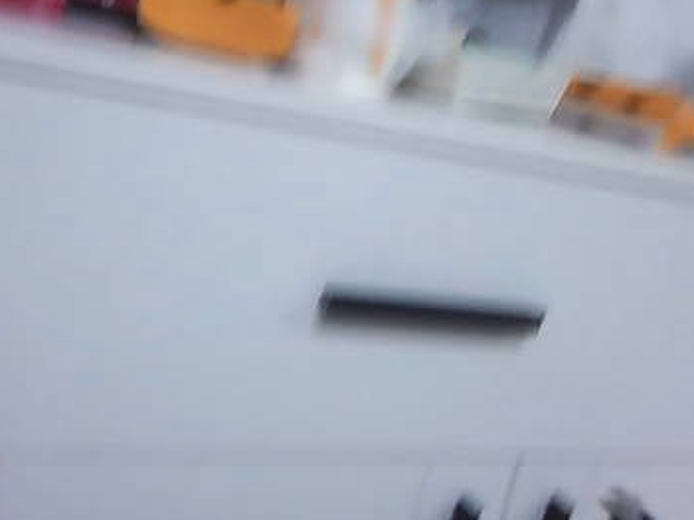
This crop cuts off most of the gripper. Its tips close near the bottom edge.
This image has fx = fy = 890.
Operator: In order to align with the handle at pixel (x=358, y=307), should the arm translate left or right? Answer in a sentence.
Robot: In this image, the handle at pixel (x=358, y=307) sits on the gripper's right.
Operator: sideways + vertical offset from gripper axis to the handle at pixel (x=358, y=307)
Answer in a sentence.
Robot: Aligning the claw with the handle at pixel (x=358, y=307) in the gripper's frame takes 1cm to the right and 24cm down.
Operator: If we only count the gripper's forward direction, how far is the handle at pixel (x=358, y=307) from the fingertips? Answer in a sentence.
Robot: To be level with the handle at pixel (x=358, y=307), the gripper must still advance 33cm.
